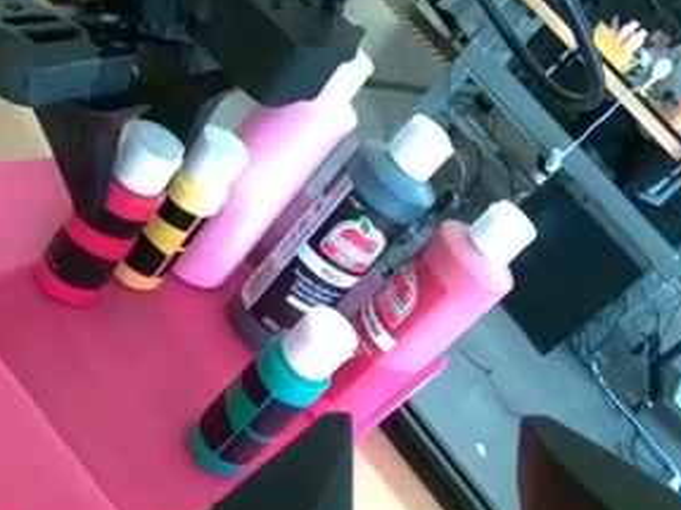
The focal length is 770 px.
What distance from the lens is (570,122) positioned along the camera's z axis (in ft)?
9.73

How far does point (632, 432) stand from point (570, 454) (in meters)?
3.00

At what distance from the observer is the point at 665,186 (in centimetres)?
291.2

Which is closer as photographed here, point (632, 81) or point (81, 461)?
point (81, 461)

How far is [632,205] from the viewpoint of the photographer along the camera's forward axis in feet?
9.60

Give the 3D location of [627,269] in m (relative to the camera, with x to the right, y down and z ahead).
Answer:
(1.020, 0.052, 2.693)

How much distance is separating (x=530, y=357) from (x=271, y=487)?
276.9cm

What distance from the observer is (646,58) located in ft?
9.25

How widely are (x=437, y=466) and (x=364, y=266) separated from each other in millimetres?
142

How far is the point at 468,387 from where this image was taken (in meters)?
2.32

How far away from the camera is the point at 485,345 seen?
2582 millimetres

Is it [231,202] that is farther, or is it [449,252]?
[231,202]

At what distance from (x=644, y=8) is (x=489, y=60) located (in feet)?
3.07

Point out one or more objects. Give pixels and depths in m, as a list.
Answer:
- red bottle [93, 233]: 0.365 m
- large pink bottle [276, 143]: 0.409 m

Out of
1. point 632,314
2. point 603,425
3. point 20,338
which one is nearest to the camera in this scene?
point 20,338

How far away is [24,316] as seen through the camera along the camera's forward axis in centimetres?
37.0

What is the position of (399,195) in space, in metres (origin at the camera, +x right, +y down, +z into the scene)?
(0.031, -0.030, 0.399)

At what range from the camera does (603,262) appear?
272.2cm
